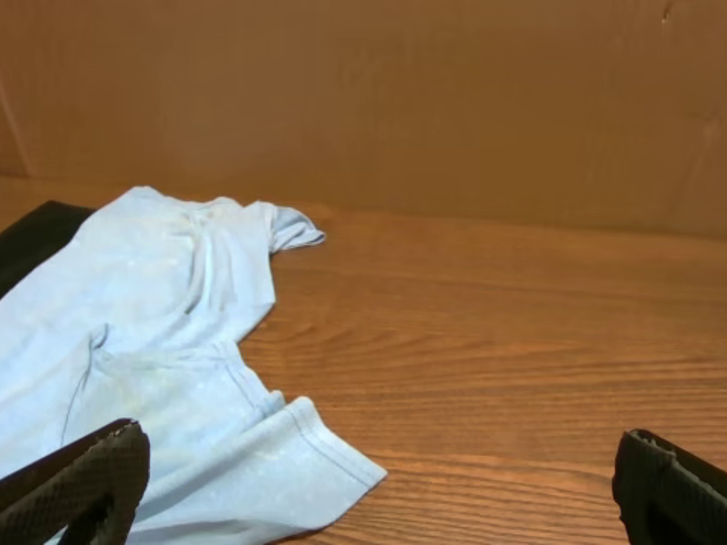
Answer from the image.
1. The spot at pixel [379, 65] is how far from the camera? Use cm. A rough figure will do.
52
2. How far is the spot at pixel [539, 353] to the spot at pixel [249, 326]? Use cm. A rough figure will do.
23
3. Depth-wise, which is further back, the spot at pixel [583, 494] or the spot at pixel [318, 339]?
spot at pixel [318, 339]
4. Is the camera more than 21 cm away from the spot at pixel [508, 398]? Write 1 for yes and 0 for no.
1
